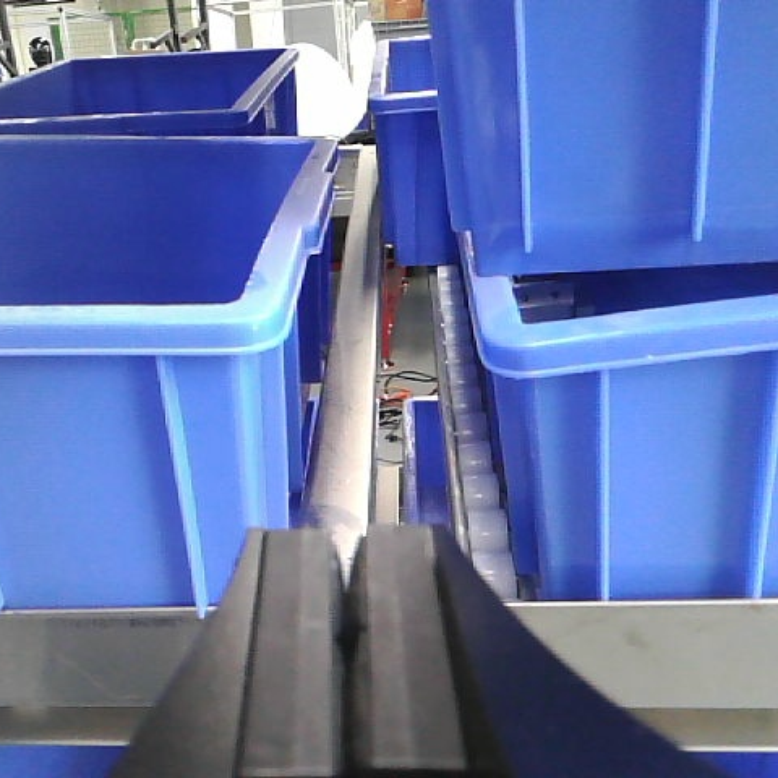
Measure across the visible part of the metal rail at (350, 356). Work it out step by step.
Actual span ≈ 3.7 cm
Edge pixels: (327, 355), (377, 358)
Span in pixels = sqrt((377 - 327)^2 + (358 - 355)^2) = 50 px
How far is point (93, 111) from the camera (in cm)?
117.3
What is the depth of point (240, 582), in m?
0.10
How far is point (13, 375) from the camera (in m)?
0.32
